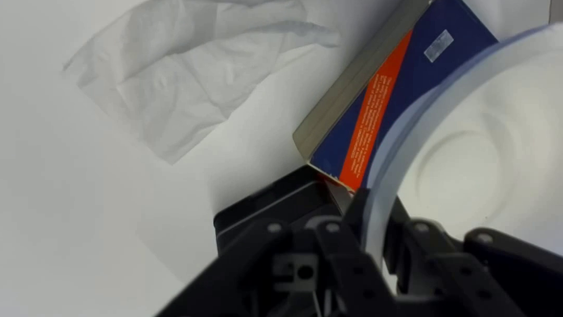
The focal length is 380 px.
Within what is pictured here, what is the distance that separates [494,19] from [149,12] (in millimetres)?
325

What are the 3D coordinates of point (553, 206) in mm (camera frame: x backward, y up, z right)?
(-193, -25, 141)

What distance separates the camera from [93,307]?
0.437 meters

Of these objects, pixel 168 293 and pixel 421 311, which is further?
pixel 168 293

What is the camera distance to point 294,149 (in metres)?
0.399

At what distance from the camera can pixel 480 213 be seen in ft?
0.659

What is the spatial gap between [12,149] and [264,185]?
22.9 cm

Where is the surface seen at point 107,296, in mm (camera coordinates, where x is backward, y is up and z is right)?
(-434, -154, -194)

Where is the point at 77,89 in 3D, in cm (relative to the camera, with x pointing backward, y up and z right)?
(-33.6, 5.8, -17.4)

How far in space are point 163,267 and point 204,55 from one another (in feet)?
0.797

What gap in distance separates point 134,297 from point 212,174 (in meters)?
0.180

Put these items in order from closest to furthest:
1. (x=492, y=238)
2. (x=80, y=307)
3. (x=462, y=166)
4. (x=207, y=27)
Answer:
(x=492, y=238) → (x=462, y=166) → (x=207, y=27) → (x=80, y=307)

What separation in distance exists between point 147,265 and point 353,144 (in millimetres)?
261

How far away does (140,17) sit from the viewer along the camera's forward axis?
319 millimetres

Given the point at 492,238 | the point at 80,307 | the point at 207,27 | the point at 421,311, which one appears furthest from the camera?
the point at 80,307

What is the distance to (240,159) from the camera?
39.2 centimetres

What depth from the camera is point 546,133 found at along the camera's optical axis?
7.02 inches

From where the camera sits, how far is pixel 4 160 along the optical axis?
0.350m

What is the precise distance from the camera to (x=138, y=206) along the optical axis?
394 mm

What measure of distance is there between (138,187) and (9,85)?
0.438 ft

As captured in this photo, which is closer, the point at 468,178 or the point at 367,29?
the point at 468,178

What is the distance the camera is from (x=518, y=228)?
20.0cm
